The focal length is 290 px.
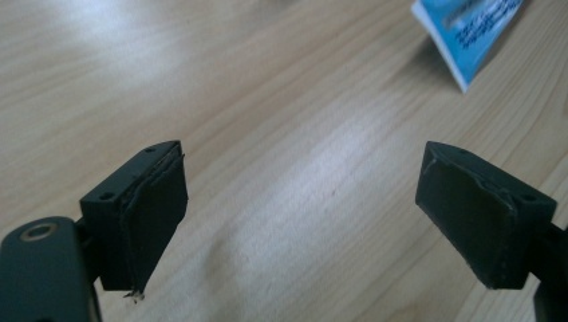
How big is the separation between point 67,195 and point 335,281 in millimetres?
132

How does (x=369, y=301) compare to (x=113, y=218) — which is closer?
(x=113, y=218)

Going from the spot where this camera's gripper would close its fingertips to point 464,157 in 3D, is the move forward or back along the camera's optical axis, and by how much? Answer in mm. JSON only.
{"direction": "back", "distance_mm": 32}

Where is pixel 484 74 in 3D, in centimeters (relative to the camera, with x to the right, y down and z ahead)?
(12.3, -5.3, 17.7)

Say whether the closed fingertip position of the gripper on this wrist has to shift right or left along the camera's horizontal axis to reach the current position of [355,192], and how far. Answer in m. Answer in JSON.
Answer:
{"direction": "right", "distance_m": 0.024}

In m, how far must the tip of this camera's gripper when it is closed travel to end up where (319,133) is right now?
0.05

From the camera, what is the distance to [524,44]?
0.19 metres

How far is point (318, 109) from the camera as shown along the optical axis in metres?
0.17

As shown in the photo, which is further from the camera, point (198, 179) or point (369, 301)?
point (198, 179)

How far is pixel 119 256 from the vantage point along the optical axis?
2.52 inches

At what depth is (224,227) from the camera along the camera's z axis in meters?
0.13

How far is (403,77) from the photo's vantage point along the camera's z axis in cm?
17.7

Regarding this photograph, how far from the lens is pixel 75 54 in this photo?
190mm

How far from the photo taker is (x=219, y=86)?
174 millimetres

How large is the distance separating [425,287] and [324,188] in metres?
0.06

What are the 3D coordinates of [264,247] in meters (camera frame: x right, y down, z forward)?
(-0.009, 0.038, 0.127)

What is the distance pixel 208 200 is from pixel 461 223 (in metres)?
0.10

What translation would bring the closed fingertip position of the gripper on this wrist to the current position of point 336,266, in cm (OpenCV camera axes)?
(1.2, 4.2, 1.1)

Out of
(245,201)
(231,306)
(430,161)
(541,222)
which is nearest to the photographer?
(541,222)

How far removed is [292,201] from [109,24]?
186 millimetres

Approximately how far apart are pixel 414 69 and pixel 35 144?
0.727ft

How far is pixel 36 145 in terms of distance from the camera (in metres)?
0.15

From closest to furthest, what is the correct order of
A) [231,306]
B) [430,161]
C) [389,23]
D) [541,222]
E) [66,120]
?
[541,222] → [430,161] → [231,306] → [66,120] → [389,23]

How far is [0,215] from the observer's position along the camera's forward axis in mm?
135

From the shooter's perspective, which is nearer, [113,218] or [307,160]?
[113,218]

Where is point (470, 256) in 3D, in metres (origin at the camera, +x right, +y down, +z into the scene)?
(0.048, 0.024, 0.074)

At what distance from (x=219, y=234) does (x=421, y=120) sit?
0.12m
